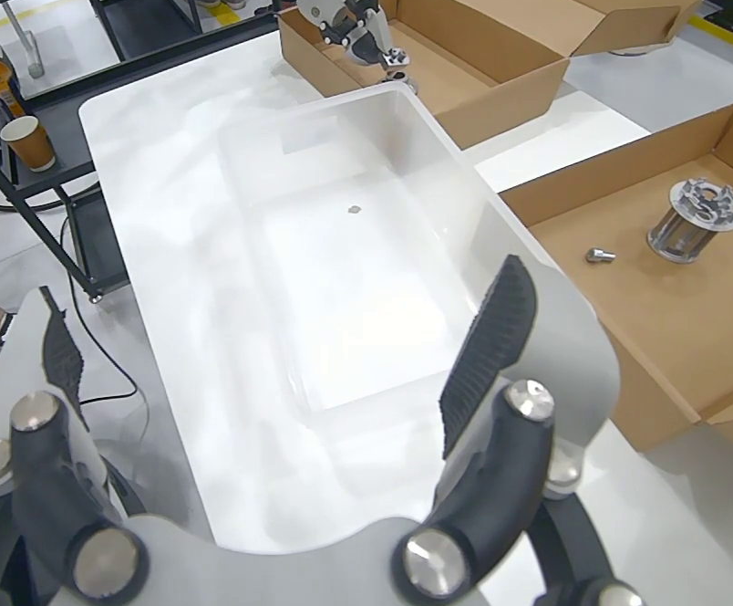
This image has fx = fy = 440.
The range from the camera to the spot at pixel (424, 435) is 35 centimetres.
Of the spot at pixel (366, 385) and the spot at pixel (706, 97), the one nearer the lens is the spot at pixel (366, 385).
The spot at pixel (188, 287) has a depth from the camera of 40 centimetres.
